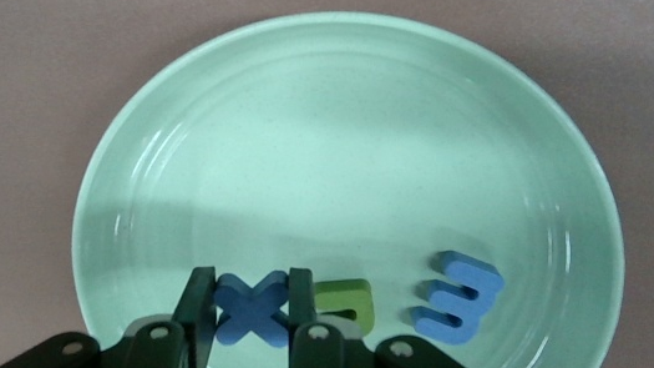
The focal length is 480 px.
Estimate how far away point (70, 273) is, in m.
0.220
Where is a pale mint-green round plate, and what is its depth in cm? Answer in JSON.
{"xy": [341, 145], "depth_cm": 18.8}
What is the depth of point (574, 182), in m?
0.163
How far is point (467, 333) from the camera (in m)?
0.191
